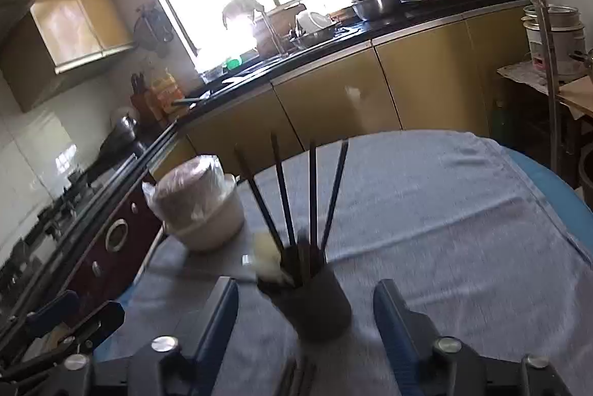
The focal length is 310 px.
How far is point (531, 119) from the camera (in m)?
1.17
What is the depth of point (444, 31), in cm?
102.7
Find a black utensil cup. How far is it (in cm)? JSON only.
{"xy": [315, 307], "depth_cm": 31.5}
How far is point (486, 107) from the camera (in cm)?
118.4
